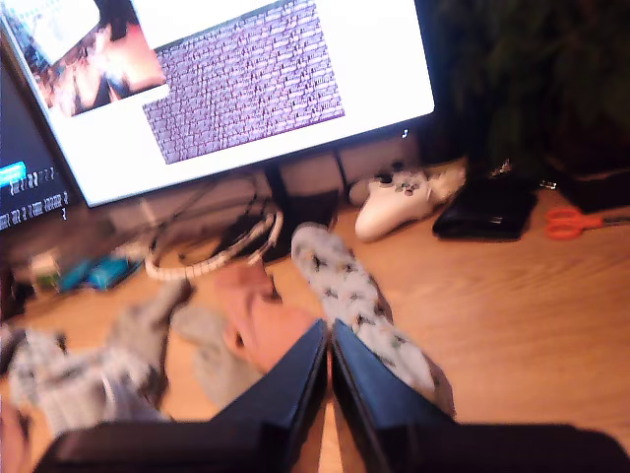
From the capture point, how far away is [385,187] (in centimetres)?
56.6

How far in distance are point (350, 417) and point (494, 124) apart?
531mm

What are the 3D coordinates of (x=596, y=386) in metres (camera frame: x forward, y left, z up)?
(0.284, -0.174, -0.094)

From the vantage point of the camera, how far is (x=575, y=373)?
0.974ft

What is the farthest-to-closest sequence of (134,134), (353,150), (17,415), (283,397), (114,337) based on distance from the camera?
(353,150) → (134,134) → (114,337) → (17,415) → (283,397)

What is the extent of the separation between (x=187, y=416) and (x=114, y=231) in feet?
1.836

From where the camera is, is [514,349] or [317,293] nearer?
[514,349]

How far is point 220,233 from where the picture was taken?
747 mm

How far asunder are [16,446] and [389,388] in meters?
0.455

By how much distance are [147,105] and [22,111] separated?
0.197 metres

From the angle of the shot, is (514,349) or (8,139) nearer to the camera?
(514,349)

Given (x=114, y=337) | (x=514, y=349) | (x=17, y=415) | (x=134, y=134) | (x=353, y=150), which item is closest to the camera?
(x=514, y=349)

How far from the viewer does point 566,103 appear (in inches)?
18.92

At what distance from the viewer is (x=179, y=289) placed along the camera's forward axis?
0.563 metres

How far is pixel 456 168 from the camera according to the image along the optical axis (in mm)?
582

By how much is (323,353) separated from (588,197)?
1.431 feet

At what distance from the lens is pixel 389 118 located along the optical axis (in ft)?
1.776

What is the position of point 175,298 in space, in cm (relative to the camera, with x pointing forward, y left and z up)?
(55.0, 18.0, -7.3)

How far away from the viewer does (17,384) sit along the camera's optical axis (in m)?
0.493

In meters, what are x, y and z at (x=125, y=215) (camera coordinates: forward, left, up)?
(0.825, 0.362, 0.043)

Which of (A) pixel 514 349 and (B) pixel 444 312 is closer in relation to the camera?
(A) pixel 514 349

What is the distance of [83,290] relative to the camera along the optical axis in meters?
0.707

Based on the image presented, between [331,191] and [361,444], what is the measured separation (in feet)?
2.174
